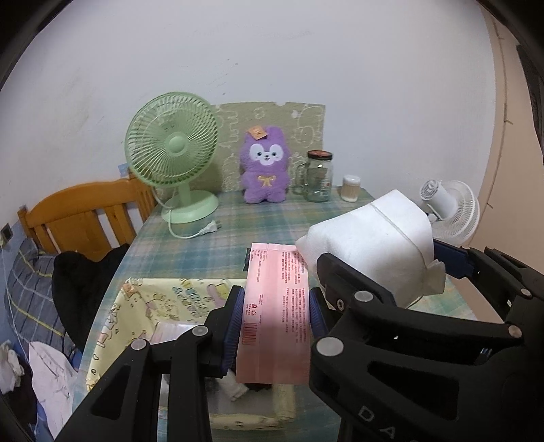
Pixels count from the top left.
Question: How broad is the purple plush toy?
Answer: around 131 millimetres

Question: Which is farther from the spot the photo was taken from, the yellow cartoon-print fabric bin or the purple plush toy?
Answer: the purple plush toy

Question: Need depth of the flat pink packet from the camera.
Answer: around 111 millimetres

